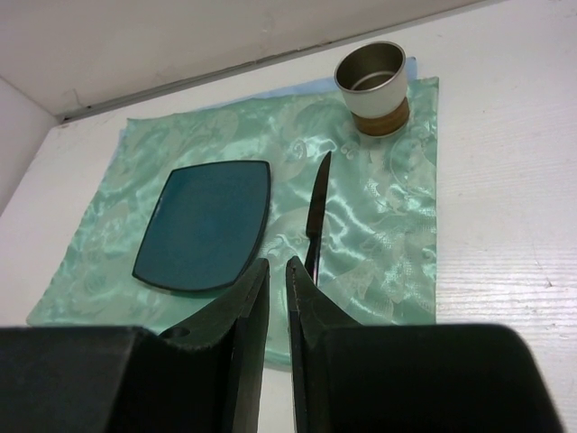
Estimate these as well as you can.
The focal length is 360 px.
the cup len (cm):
10.2
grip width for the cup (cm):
6.6
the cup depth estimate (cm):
42.4
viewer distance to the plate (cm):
44.9
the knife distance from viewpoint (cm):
43.0
